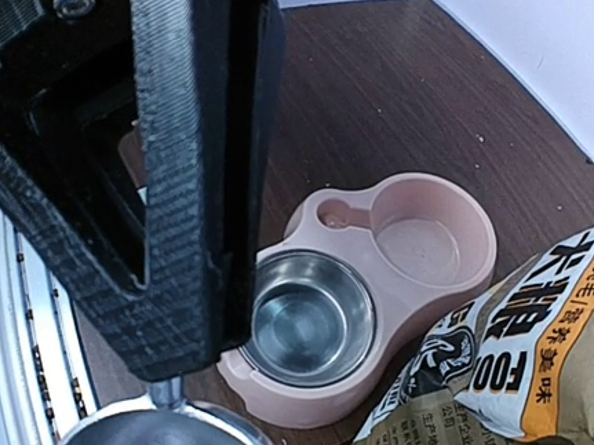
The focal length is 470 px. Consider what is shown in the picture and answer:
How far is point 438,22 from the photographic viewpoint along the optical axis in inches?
29.87

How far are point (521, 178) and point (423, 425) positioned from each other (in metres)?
0.43

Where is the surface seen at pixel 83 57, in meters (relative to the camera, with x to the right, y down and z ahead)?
(-0.037, -0.029, 0.073)

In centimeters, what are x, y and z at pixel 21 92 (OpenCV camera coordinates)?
(-5.1, -2.5, 7.4)

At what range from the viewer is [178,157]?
0.211 ft

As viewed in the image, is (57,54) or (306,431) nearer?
(57,54)

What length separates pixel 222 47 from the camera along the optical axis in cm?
6.9

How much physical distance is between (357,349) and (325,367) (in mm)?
31

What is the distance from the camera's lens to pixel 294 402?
33.0 centimetres

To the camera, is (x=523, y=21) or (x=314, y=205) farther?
(x=523, y=21)

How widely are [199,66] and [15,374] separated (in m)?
0.40

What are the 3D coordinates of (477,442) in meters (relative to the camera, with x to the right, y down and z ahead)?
(0.092, 0.111, 0.207)

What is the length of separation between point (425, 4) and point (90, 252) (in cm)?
88.0

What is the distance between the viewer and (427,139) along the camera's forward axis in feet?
1.88

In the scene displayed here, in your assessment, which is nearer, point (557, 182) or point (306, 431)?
point (306, 431)

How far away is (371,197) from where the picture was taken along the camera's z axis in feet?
1.44

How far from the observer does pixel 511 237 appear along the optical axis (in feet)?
1.64

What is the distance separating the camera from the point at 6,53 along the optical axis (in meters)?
0.07

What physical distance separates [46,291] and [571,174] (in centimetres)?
66.4

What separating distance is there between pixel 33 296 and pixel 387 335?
327 millimetres

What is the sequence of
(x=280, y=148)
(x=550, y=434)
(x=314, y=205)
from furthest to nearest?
(x=280, y=148)
(x=314, y=205)
(x=550, y=434)

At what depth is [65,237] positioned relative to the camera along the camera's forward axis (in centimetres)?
7.0

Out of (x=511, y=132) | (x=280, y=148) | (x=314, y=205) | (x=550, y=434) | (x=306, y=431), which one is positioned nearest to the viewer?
(x=550, y=434)
